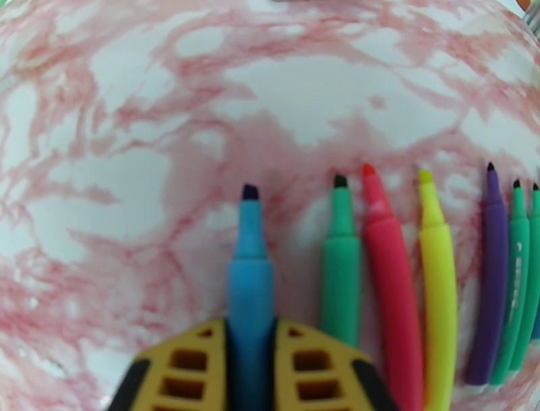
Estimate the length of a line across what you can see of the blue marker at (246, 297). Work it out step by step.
True size: about 1.5 cm
Opposite edges: (227, 297), (275, 297)
Size in the image = 275 - 227 = 48 px
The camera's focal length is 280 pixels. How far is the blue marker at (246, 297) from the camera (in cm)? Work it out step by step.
Depth = focal length * true size / size in the image = 280 * 1.5 / 48 = 8.8 cm
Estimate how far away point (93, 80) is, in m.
0.14
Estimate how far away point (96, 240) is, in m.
0.11
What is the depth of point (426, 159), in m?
0.12
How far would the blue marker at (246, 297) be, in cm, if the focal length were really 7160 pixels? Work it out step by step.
Depth = focal length * true size / size in the image = 7160 * 1.5 / 48 = 223.8 cm
